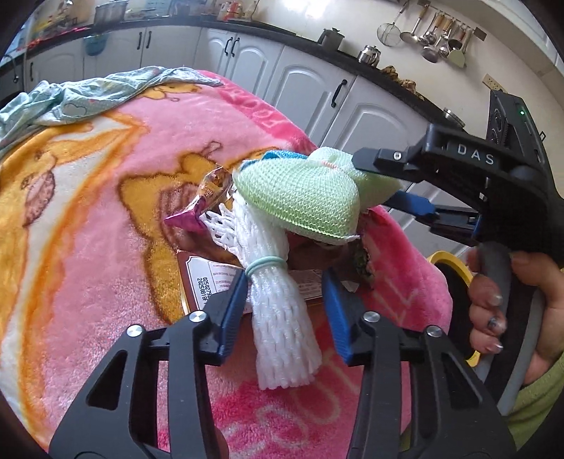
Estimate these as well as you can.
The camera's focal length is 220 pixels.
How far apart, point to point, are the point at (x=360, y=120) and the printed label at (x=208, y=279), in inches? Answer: 31.9 in
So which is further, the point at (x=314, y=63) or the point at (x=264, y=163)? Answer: the point at (x=314, y=63)
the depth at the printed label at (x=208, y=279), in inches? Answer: 4.6 in
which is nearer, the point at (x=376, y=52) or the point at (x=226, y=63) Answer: the point at (x=376, y=52)
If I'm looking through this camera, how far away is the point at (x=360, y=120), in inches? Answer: 28.2 in
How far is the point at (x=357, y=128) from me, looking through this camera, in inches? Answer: 29.1 in
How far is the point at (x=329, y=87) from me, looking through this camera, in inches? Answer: 28.8 in
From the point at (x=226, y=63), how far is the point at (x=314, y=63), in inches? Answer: 24.9 in
